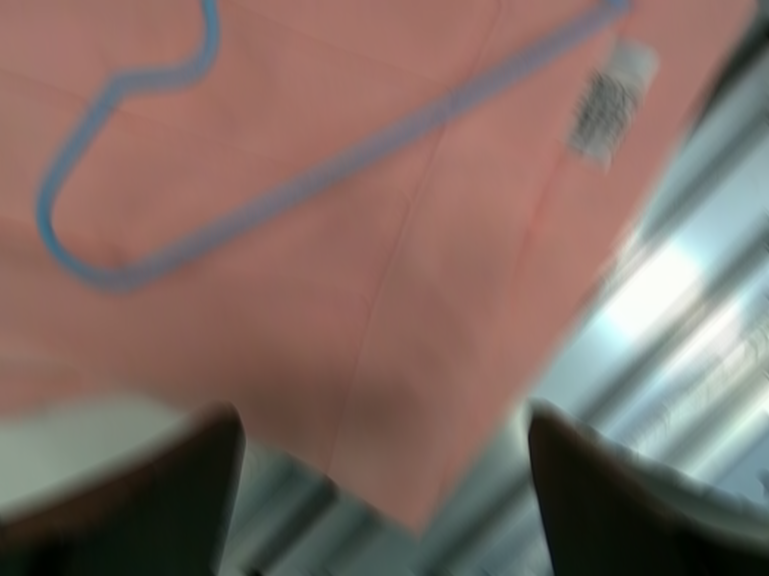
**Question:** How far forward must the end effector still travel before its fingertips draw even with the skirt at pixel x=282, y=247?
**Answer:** around 73 millimetres

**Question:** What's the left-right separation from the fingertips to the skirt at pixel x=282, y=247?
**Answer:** left by 33 millimetres

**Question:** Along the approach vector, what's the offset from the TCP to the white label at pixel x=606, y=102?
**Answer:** around 110 millimetres

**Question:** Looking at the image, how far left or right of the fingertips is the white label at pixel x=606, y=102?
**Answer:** right by 79 millimetres

